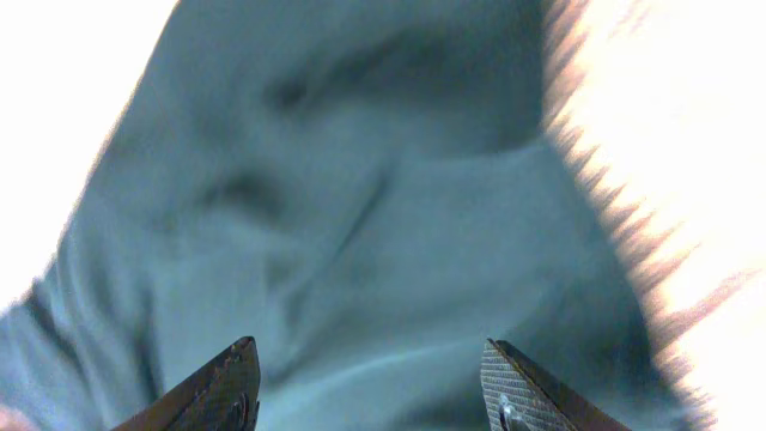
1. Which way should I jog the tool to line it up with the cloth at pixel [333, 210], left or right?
left
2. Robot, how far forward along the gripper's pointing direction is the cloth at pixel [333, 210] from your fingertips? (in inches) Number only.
3.8
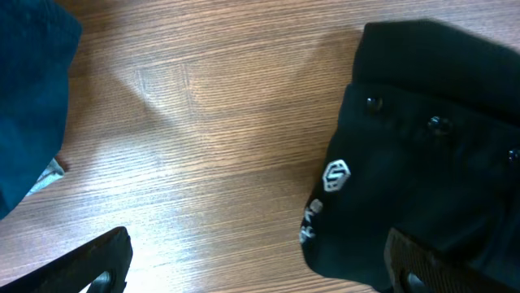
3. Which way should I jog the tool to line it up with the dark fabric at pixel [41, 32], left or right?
left
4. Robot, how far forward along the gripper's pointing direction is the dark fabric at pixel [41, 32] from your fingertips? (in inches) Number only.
4.0
